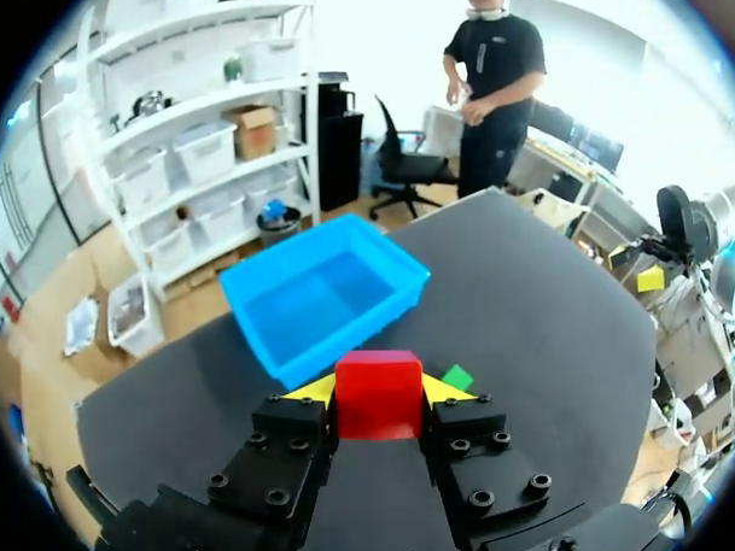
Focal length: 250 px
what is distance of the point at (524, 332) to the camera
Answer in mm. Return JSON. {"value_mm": 349}
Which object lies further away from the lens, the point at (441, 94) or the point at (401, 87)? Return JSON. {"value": "point at (441, 94)"}
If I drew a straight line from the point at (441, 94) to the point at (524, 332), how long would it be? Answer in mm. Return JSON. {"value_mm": 2663}
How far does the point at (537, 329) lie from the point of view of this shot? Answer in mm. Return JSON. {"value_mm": 353}
